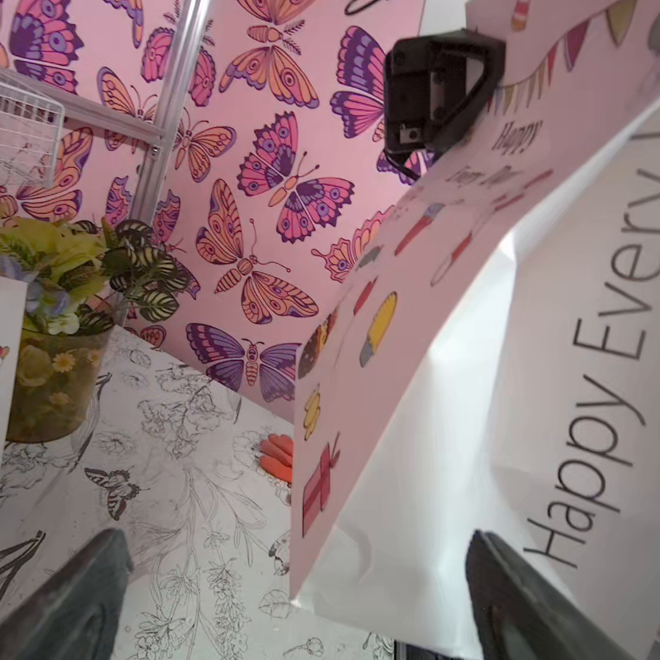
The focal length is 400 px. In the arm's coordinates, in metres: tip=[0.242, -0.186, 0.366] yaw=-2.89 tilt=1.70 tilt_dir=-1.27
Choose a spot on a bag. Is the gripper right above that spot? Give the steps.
Bag: at (607, 372)
Spot straight below the gripper: below the image
Gap right in the image: about 0.081 m
Gap up in the image: about 0.042 m
Image right, in the arm's axes = (cos(yaw), sin(yaw)) = (cos(-2.89), sin(-2.89)) = (-0.969, -0.249)
Image up, in the arm's axes = (-sin(yaw), cos(yaw)) = (0.249, -0.969)
Move = gap right * image right + gap up * image up = 0.081 * (-0.969, -0.249) + 0.042 * (0.249, -0.969) = (-0.068, -0.061) m
New position = tip + move = (0.242, -0.186) + (-0.068, -0.061) = (0.174, -0.247) m
Distance to move = sqrt((-0.068)^2 + (-0.061)^2) = 0.091 m
Lined up (within 0.02 m)? 0.091 >= 0.02, so no
